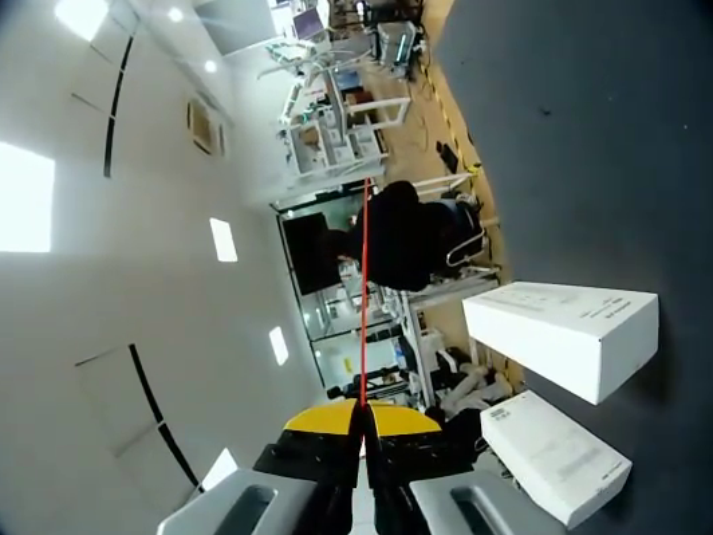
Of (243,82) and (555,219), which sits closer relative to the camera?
(555,219)

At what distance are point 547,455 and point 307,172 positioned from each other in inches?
182.60

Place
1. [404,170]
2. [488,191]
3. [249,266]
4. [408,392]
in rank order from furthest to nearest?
[249,266] > [404,170] > [408,392] > [488,191]

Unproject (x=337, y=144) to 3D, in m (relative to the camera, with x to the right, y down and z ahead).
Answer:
(-0.324, -2.013, 4.305)

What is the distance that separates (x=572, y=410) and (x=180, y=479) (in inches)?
91.91

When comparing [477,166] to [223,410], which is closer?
[477,166]

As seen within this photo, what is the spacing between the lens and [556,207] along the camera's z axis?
28.3 cm

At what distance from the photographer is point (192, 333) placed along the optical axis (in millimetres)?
2330

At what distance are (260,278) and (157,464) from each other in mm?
3735

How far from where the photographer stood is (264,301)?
4.614 m

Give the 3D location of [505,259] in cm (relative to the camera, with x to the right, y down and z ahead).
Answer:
(102.1, -6.3, 174.5)

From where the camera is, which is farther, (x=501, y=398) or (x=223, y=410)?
(x=223, y=410)

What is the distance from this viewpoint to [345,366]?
587.0 cm

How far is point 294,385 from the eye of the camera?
479.5 centimetres

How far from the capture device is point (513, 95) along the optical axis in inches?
11.23

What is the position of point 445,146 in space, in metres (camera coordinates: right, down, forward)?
(0.737, -1.017, 2.135)

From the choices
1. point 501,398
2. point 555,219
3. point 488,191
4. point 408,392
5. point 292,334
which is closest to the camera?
point 555,219

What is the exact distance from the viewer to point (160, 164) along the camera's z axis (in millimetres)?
2216

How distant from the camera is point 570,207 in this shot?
0.258 metres

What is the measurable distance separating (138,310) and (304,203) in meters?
4.615

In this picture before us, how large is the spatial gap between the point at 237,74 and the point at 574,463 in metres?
6.391

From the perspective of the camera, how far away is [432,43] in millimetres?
1632

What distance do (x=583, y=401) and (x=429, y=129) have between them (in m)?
2.599
